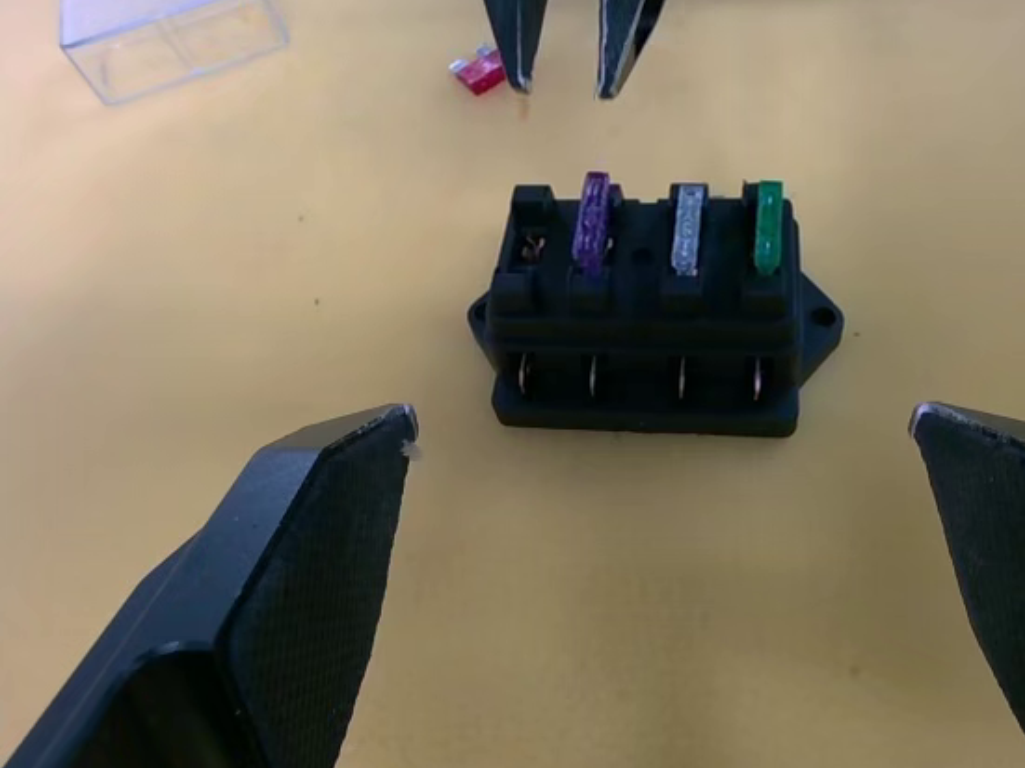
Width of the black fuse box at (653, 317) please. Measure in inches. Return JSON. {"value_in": 1.9}
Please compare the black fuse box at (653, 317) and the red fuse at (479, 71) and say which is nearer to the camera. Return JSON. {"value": "black fuse box"}
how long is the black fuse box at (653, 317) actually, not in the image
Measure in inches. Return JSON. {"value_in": 3.0}
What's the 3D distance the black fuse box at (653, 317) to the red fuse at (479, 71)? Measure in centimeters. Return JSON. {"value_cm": 11.7}
